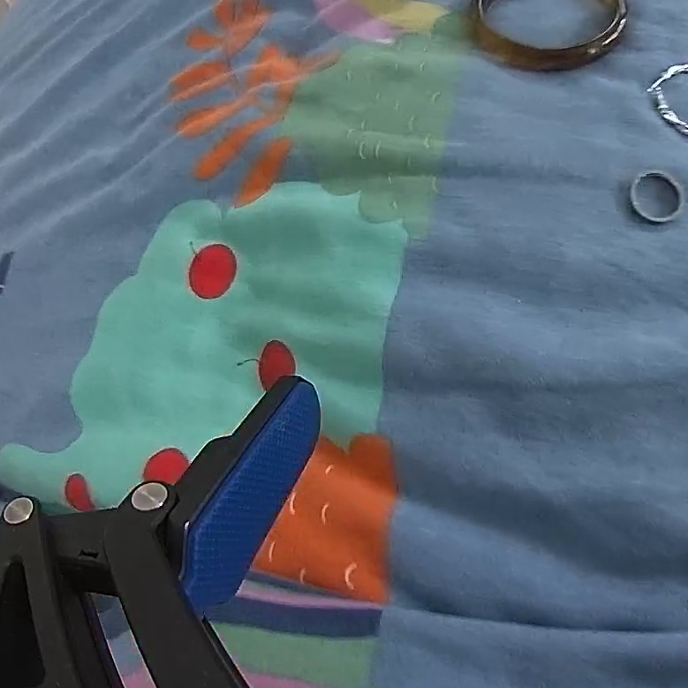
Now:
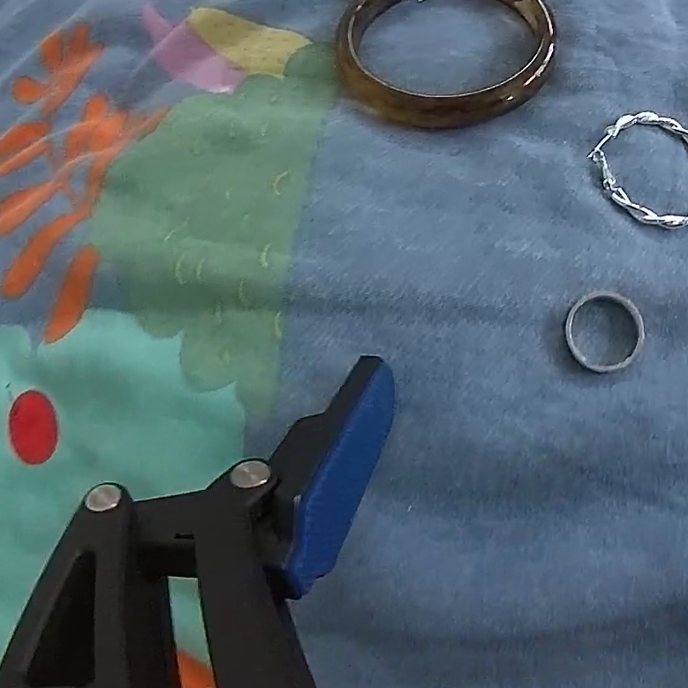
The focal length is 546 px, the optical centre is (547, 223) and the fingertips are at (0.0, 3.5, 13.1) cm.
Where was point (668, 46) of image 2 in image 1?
out of view
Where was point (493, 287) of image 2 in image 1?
[581, 165]
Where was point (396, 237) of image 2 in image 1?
[517, 133]
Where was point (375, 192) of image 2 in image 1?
[502, 105]
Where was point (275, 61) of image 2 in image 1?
[423, 23]
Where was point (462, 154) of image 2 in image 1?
[561, 86]
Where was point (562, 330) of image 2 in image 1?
[628, 194]
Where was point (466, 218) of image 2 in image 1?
[564, 124]
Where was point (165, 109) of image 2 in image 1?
[338, 53]
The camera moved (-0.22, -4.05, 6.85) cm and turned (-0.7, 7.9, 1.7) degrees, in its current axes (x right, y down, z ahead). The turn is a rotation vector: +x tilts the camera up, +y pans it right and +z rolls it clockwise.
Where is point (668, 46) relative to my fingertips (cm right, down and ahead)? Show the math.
In image 1: out of view, so can't triangulate
Depth ≈ 18.7 cm
Right of the camera ≈ 4.4 cm
Down from the camera ≈ -6.4 cm
Offset = (right, down, depth) − fingertips = (4.4, -6.4, 18.7) − (0.0, 3.5, 13.1) = (4.4, -9.9, 5.6) cm
Would closing now pinch that exact spot? no
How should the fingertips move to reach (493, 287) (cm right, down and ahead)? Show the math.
In image 1: (581, 165)
Lens distortion: small
With the camera's turn undone = (581, 165) rotated by (0.7, -7.9, -1.7) degrees = (504, 158)
Disparity in y = 158 − 287 = -129 px
Pixels from centre = 158 − 223 = -65 px
Depth = (focal length × move down − pixels from centre × move ahead) / disparity = (546 × (-4.05) − (-65) × 6.85) / (-129) = (-2211.3 − (-445.25)) / (-129) = -1766.05 / (-129) = 13.7 cm
Right of the camera = (x − centre x) × depth / focal length = (493 − 547) × 13.7 / 546 = -1.4 cm
Down from the camera = (y − centre y) × depth / focal length = (287 − 223) × 13.7 / 546 = 1.6 cm
Offset = (right, down, depth) − fingertips = (-1.4, 1.6, 13.7) − (0.0, 3.5, 13.1) = (-1.4, -1.9, 0.6) cm
Would closing now pinch that exact spot? maybe
